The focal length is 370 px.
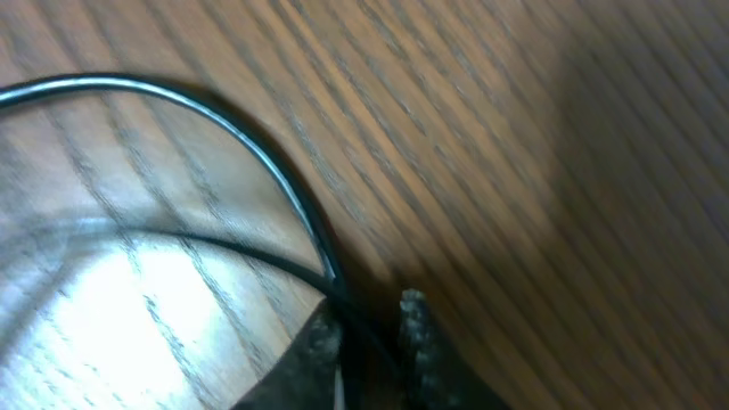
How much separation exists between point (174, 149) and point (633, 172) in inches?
4.78

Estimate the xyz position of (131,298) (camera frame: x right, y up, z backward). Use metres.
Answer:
(-0.062, -0.026, -0.098)

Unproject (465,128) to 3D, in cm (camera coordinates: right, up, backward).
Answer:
(2.7, 2.0, -9.7)

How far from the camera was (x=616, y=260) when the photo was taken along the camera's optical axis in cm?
9.8

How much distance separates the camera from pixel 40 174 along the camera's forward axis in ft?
0.319

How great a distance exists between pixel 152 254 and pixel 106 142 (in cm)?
3.2

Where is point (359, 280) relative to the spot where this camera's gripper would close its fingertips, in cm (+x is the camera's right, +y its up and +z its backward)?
(0.0, 1.4, -0.3)

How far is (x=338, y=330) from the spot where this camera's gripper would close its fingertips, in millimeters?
8

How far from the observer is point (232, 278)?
3.86 inches

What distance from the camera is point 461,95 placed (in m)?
0.096

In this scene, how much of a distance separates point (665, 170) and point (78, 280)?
0.160 metres

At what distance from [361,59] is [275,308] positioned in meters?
0.069

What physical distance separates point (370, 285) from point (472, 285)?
27 millimetres

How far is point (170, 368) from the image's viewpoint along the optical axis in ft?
0.325

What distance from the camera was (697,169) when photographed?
9.7cm

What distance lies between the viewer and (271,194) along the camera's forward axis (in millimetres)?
97

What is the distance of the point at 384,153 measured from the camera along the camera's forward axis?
0.318 feet

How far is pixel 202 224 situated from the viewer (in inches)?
3.84

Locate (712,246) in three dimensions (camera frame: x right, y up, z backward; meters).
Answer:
(0.094, -0.012, -0.098)

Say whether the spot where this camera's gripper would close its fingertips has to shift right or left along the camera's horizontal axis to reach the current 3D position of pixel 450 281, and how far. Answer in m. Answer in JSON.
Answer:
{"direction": "right", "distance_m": 0.024}

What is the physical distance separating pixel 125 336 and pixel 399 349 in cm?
7.6
